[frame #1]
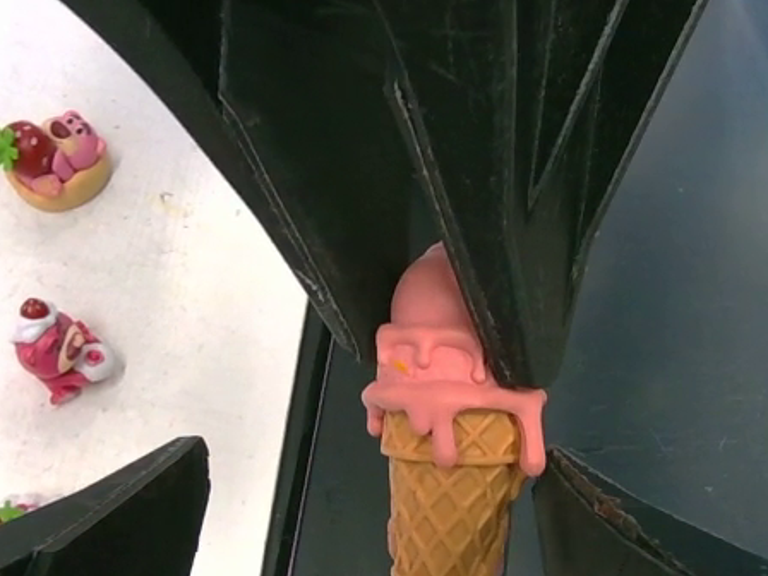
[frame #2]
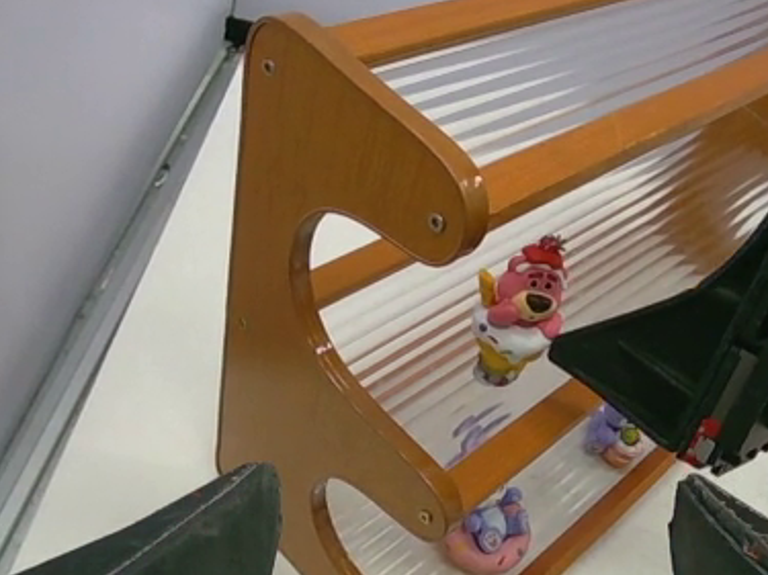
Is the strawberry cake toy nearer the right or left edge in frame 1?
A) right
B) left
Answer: B) left
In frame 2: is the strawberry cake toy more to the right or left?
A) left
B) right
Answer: B) right
